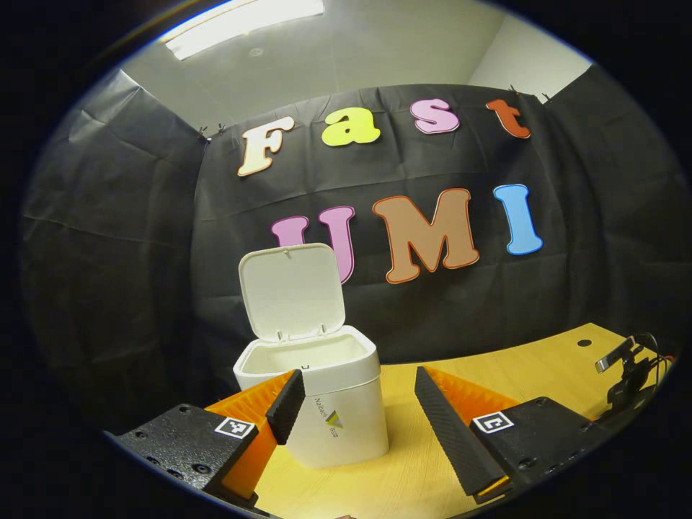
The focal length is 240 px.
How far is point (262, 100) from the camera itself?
111.5cm

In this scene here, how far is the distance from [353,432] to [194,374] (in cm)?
79.9

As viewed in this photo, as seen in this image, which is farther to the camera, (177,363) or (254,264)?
(177,363)

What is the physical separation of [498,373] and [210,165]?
150.2 centimetres

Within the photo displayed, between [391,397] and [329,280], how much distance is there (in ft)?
1.32

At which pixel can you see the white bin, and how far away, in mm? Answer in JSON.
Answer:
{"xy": [322, 404], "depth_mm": 242}

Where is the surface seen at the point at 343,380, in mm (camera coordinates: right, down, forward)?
(-5, 174, 252)

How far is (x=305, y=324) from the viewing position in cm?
43.3

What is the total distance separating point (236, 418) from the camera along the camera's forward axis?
2.76 inches

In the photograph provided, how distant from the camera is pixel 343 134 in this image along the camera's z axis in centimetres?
75.6

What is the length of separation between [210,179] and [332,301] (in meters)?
0.91

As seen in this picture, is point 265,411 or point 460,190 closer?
point 265,411

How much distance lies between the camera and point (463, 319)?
66.1 cm

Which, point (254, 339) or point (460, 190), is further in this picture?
point (254, 339)

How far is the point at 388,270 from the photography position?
70.7 cm

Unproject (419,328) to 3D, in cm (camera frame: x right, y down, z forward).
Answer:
(24.4, 26.1, 69.7)

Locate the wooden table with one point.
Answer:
(544, 375)

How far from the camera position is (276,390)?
10.9 cm

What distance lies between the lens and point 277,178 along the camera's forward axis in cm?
80.7
